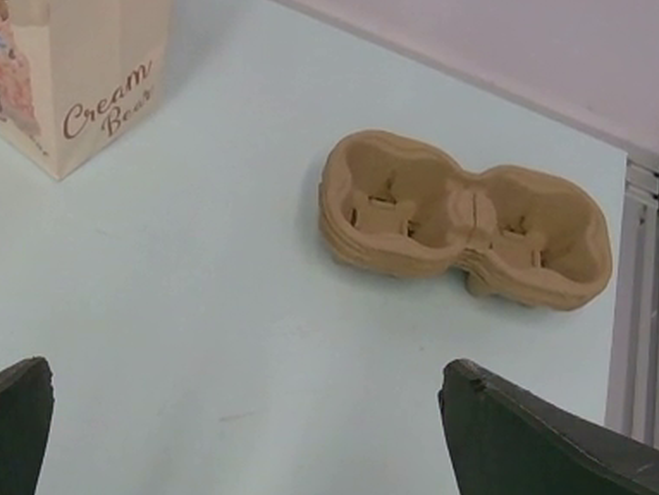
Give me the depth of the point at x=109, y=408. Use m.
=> 0.402m.
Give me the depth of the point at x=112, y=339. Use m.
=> 0.427m.
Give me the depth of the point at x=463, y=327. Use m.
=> 0.512m.
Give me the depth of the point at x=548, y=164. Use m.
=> 0.636m.
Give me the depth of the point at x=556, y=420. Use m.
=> 0.108m.
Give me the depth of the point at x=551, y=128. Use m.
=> 0.663m.
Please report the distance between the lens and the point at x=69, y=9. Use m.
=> 0.376m.
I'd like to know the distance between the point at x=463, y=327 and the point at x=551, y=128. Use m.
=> 0.251m.
